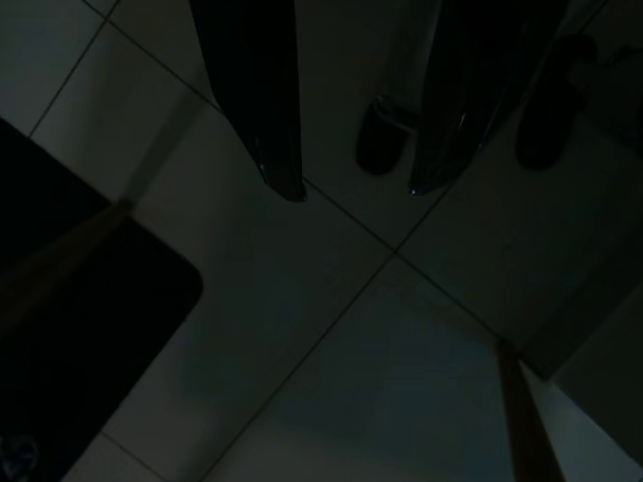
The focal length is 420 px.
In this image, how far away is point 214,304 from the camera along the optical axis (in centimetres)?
70.8

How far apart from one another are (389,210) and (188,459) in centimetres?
58.3

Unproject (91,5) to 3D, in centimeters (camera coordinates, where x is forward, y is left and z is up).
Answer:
(65.1, 35.9, 36.7)

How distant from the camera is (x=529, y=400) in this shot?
20.05 inches

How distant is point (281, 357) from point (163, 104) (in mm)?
456

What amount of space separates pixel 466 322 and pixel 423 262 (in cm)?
12.2

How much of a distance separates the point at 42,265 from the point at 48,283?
0.022 meters

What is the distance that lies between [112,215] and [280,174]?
0.614m

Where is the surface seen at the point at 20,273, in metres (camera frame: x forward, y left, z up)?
(0.414, 0.299, -0.033)

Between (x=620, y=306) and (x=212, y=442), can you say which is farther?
(x=212, y=442)

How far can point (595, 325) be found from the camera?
22.54 inches

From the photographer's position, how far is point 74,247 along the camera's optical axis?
0.506 meters

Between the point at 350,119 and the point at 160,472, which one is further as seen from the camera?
the point at 160,472

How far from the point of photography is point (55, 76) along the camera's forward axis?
0.672m

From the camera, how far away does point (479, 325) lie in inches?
26.51

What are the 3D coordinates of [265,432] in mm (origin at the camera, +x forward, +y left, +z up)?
(743, 101, -342)

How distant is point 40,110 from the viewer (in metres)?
0.681

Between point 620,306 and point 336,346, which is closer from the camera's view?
point 620,306

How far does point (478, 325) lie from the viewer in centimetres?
67.3

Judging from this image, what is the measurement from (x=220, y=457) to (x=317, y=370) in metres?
0.254

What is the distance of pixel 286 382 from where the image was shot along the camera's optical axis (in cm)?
72.3
